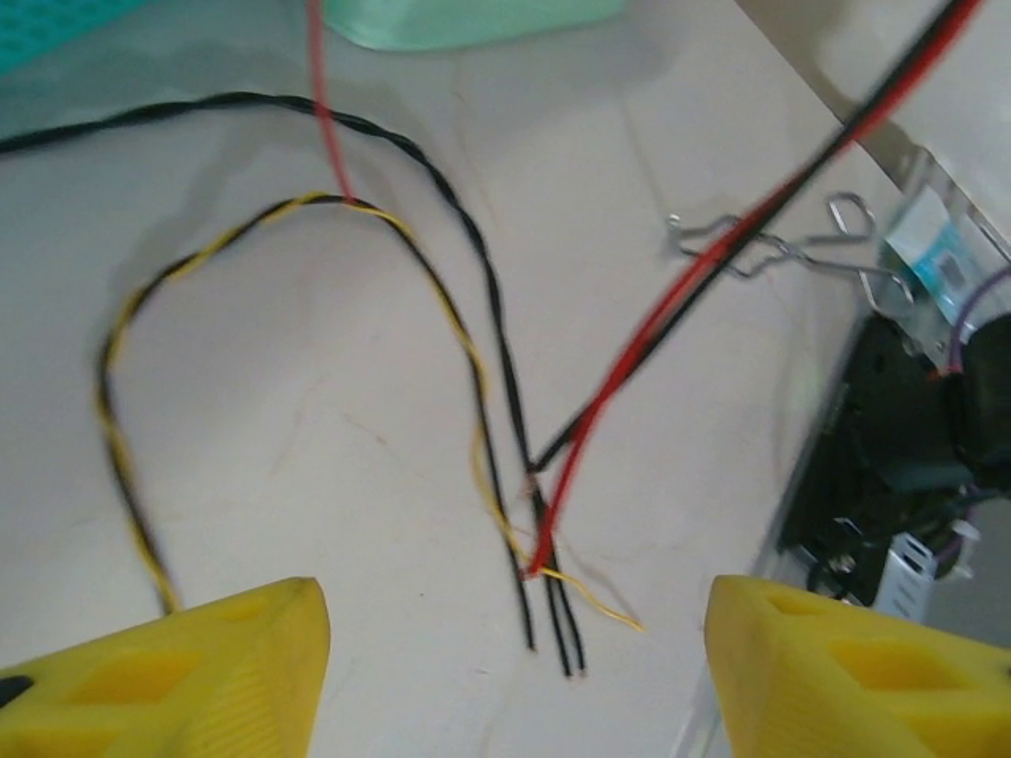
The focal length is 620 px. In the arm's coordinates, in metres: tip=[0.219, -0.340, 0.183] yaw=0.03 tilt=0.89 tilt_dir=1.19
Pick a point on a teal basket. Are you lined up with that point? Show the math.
Teal basket: pixel (51, 27)
Spot straight below the gripper: (324, 605)
Offset right in the image: about -0.124 m
Offset up in the image: about 0.205 m
Image right, in the arm's axes = (cos(yaw), sin(yaw)) = (cos(0.03), sin(0.03)) = (1.000, 0.030)
Image up, in the arm's axes = (-sin(yaw), cos(yaw)) = (-0.030, 1.000)
Move = offset right * image right + offset up * image up = -0.124 * (1.000, 0.030) + 0.205 * (-0.030, 1.000) = (-0.130, 0.201) m
Goal = tip + move = (0.219, -0.340) + (-0.130, 0.201) = (0.089, -0.139) m
Distance to move = sqrt((-0.130)^2 + 0.201^2) = 0.239 m
Lined up (within 0.02 m)? 0.239 >= 0.02, so no
